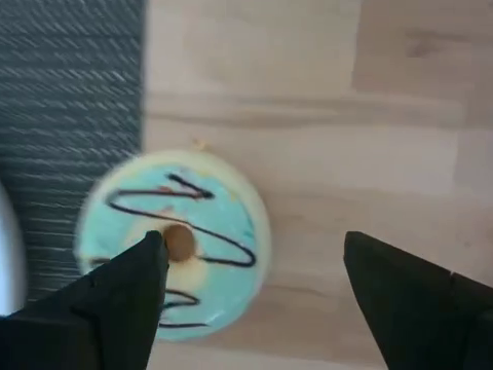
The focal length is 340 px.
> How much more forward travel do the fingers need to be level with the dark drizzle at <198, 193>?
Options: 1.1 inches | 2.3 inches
1.1 inches
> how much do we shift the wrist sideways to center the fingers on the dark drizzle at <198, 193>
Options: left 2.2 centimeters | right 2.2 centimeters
left 2.2 centimeters
